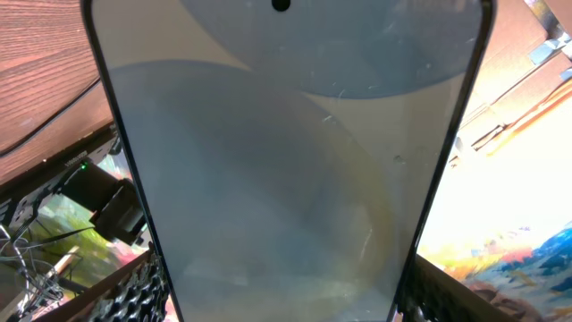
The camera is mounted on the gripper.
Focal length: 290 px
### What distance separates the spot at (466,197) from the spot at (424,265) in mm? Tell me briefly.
1160 mm

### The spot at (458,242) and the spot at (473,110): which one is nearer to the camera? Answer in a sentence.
I'd say the spot at (473,110).

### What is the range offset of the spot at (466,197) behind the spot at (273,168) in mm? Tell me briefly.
Close to 988 mm.

